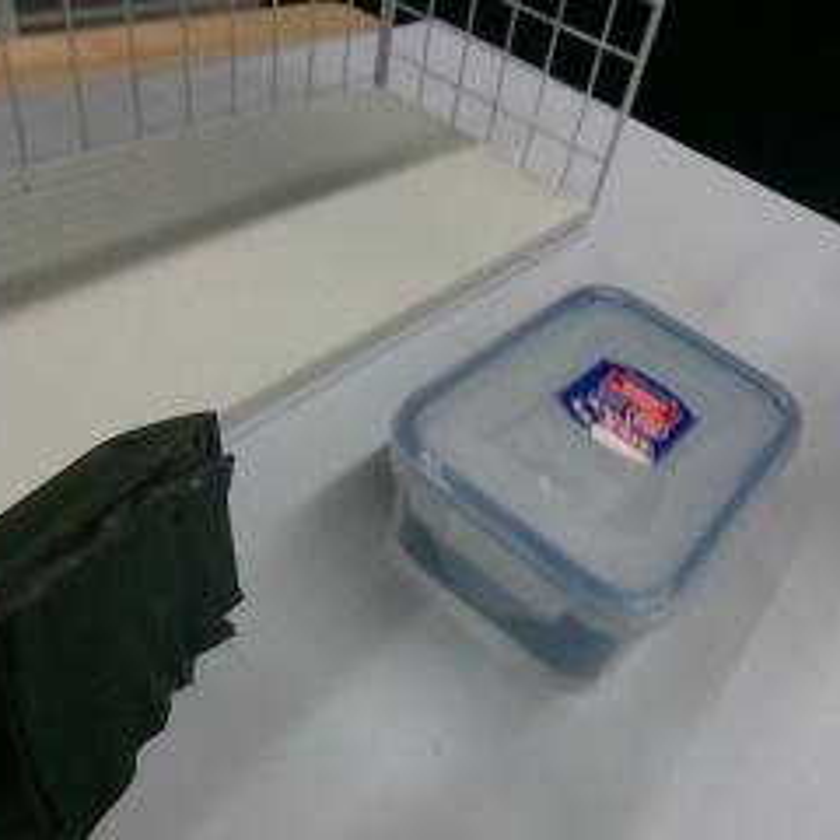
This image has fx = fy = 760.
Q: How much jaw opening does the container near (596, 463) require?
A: Best guess: 9 centimetres.
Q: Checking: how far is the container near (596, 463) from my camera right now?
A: It's roughly 21 centimetres from the lens.
